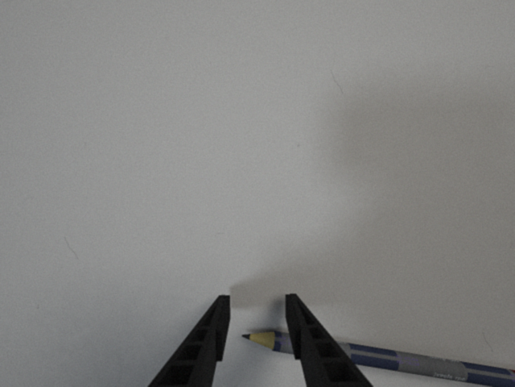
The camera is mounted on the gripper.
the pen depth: 11.6 cm
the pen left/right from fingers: right: 6.9 cm
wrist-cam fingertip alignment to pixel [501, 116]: right: 11.6 cm, up: 8.8 cm
